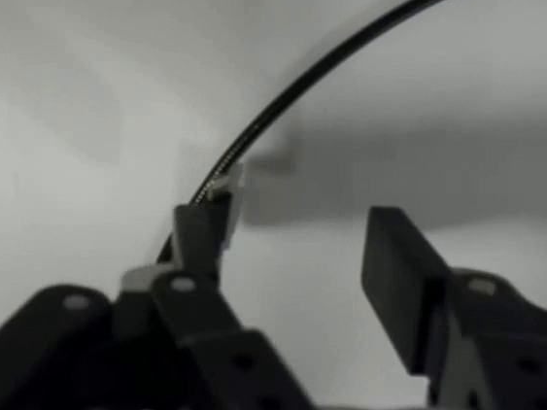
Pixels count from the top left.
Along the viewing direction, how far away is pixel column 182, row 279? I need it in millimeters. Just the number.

127

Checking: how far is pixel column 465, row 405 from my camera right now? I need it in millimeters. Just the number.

112

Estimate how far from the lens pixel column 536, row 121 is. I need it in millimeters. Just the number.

196

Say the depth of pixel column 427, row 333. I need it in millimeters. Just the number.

144

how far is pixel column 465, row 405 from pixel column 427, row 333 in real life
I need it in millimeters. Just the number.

33

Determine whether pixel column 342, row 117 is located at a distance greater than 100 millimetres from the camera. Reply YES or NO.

YES.

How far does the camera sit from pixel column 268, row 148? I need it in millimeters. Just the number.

192

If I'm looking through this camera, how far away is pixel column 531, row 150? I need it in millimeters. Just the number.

199

